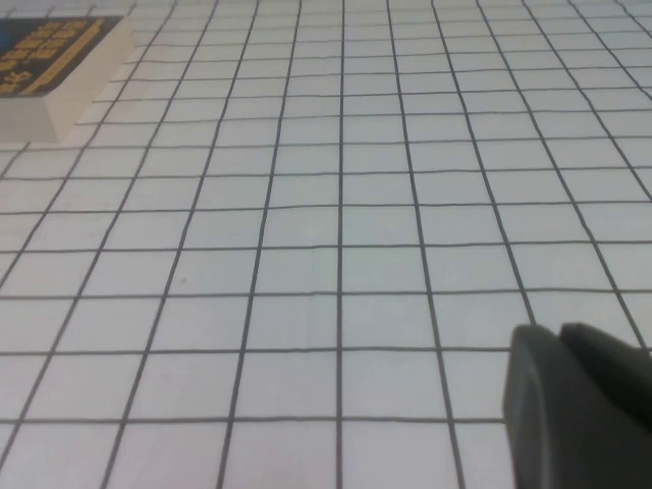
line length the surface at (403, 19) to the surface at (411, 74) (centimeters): 13.4
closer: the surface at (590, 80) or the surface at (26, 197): surface at (26, 197)
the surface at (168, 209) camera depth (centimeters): 39.9
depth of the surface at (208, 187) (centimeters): 41.5
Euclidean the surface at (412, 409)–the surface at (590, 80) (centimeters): 36.5
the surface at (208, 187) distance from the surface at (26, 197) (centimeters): 12.2
